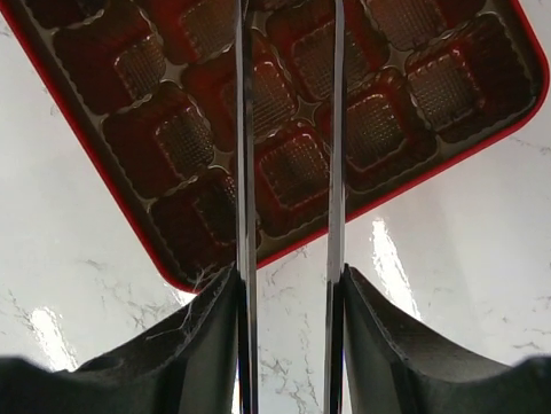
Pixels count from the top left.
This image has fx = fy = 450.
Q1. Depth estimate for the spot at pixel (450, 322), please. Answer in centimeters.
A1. Around 24.6 cm.

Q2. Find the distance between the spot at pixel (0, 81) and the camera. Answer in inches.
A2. Around 10.3 in.

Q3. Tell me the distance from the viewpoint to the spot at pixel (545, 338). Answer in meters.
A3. Around 0.240 m.

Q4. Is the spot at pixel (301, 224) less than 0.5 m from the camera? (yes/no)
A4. Yes.

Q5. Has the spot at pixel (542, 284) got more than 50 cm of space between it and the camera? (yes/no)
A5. No.

